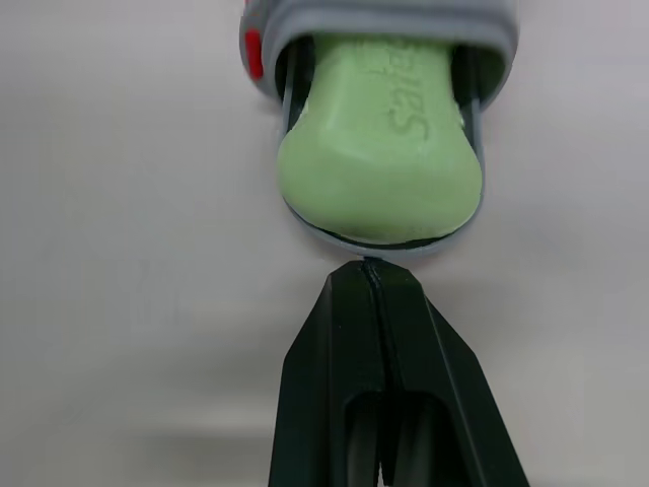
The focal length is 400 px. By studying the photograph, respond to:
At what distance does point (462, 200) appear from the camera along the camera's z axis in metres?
0.088

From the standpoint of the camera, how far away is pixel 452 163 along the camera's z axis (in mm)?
85

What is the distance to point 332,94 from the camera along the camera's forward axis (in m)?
0.087

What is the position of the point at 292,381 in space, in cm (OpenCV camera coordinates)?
(-0.5, 2.2, 6.1)

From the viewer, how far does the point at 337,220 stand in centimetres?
8.7

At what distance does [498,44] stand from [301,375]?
0.269 feet

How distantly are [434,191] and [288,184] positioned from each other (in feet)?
0.106

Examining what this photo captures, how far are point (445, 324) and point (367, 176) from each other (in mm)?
33

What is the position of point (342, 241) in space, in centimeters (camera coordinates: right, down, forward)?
(0.4, 0.0, 9.4)

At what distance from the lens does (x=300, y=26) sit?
84mm

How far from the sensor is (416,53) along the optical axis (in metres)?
0.089

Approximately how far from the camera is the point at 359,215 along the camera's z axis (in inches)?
3.35

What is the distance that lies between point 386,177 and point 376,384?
0.042m

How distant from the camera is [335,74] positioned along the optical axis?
0.290ft

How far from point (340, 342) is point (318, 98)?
56mm

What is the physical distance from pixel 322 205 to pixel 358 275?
17mm

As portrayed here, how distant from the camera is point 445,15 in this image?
8.3 centimetres

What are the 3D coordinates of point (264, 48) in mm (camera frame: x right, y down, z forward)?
(-15, -46, 91)
